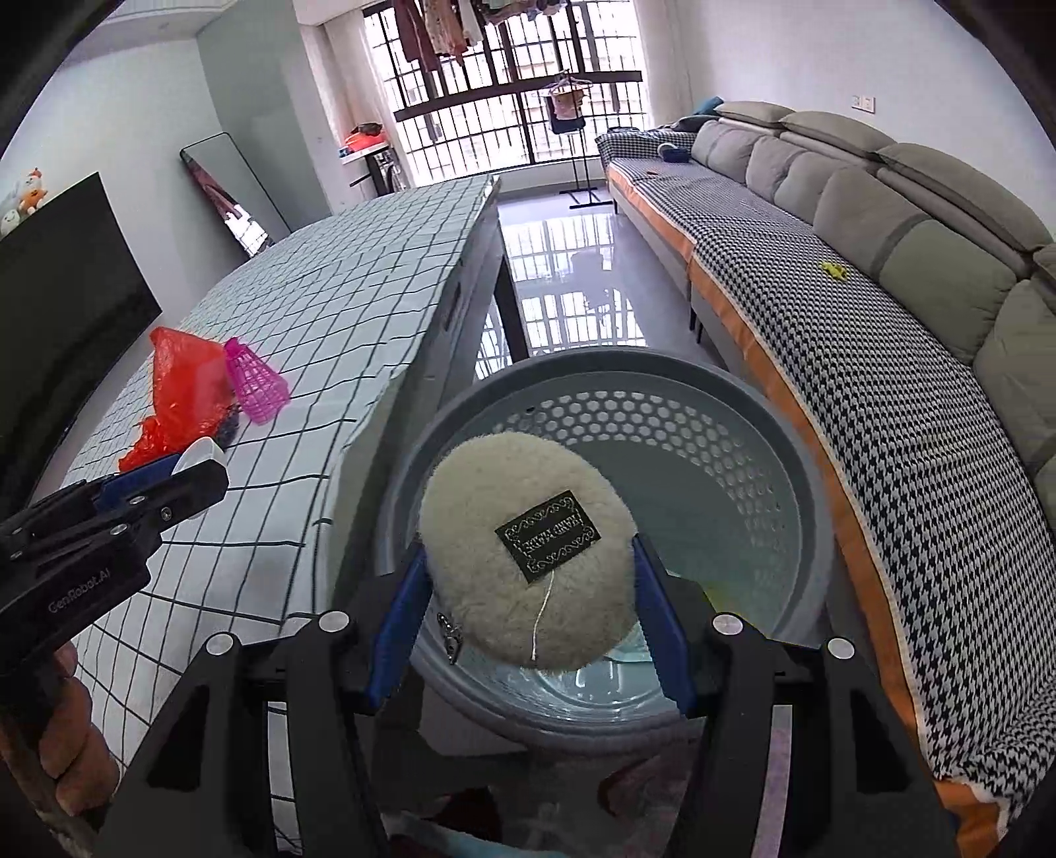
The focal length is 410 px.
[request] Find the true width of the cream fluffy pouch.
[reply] about 5.5 cm
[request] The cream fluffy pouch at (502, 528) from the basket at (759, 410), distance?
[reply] about 21.0 cm
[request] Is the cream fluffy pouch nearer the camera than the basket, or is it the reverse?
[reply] the cream fluffy pouch
